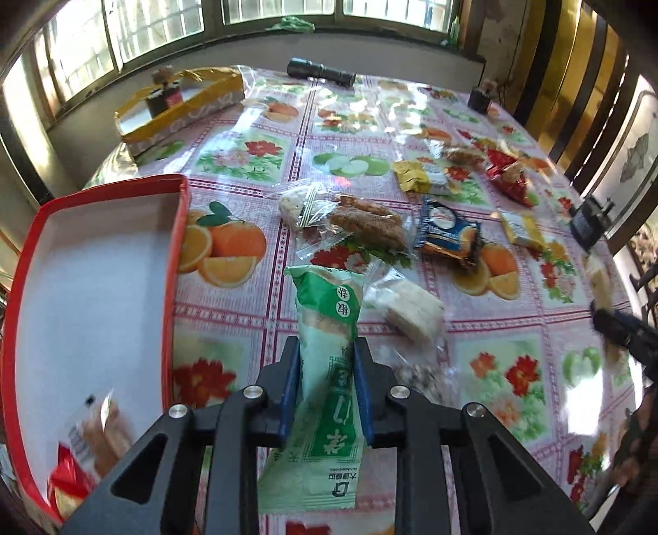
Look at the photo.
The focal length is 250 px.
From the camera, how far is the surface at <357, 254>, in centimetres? Estimated at 20.2 centimetres.
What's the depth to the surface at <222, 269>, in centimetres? The depth is 17.7 centimetres.
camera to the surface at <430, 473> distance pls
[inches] I'd estimate 1.7 inches.
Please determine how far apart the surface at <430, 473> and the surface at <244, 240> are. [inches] Around 7.6 inches.
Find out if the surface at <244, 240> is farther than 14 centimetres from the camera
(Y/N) Y
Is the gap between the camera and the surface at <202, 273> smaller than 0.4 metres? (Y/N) Y
